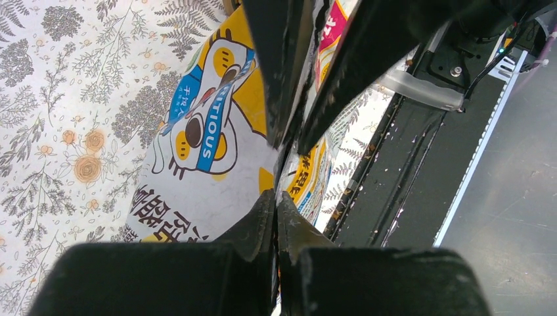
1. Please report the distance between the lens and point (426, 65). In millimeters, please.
400
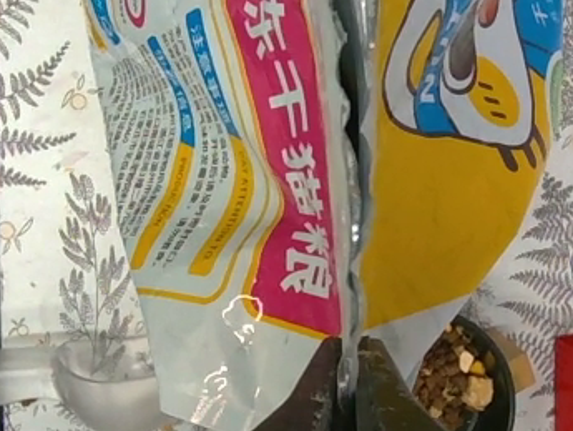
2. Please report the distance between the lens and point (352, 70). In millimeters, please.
123
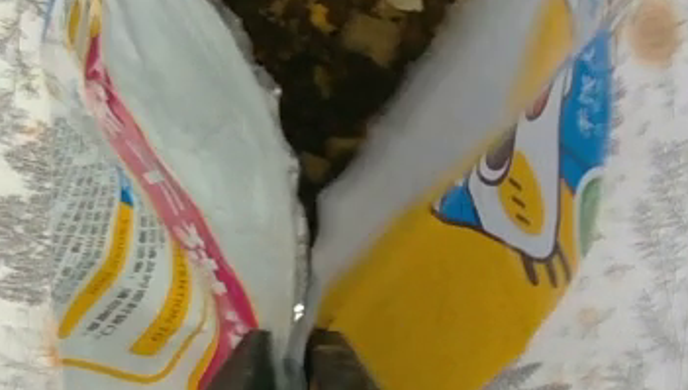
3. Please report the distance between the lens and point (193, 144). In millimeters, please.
132
